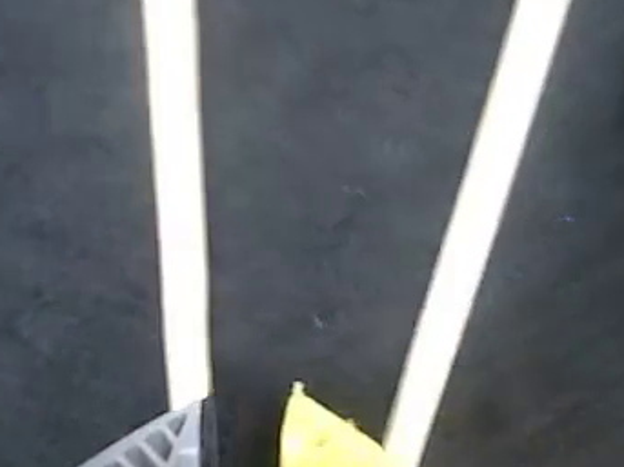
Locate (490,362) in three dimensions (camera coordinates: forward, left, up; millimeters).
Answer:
(136, -29, -21)

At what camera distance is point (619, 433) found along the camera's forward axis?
0.465 feet

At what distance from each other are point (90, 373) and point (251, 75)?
0.169 feet

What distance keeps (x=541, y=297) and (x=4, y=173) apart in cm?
8.4

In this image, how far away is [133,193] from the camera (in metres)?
0.121

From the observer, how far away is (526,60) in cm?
12.6

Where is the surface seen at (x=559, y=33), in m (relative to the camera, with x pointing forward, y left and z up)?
(0.126, -0.036, 0.029)

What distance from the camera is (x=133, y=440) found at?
11.2cm

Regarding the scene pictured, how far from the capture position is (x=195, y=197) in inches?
4.83

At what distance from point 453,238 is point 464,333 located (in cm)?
1.6

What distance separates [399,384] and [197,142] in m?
0.050

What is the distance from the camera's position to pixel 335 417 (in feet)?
0.420

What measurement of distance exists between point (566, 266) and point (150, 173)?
0.218 ft

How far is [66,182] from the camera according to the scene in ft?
0.392

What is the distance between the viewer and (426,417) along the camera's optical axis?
0.136 meters

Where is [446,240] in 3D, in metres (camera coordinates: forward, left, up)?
(0.130, -0.021, -0.001)

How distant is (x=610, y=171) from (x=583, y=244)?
0.038 feet

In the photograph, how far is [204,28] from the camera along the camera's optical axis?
0.118 metres
